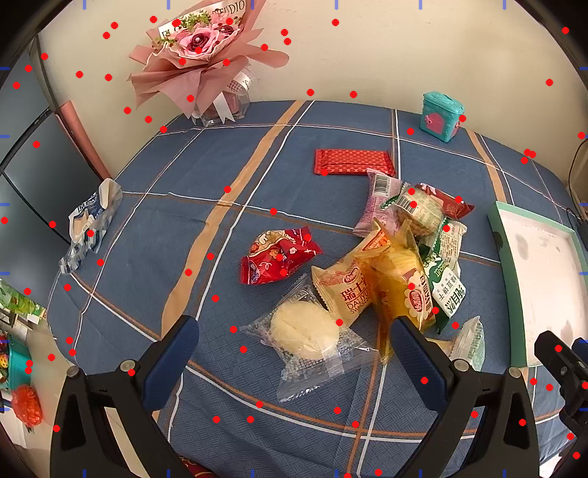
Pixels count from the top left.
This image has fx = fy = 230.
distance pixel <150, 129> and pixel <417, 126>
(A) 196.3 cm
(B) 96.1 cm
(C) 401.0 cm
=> (B)
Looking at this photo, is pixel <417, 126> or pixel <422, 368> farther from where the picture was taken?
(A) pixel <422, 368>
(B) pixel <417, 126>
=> (B)
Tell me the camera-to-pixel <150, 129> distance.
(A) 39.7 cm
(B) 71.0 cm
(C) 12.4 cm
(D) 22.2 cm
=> (B)
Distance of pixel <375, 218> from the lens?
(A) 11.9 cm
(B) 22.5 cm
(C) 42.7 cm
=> (B)
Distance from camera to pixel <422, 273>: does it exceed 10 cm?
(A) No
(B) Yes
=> (B)
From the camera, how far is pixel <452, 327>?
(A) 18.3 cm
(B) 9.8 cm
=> (A)
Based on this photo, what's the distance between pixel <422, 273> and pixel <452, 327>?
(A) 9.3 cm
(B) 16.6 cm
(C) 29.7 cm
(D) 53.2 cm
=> (A)
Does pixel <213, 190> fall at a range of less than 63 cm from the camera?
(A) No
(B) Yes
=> (B)
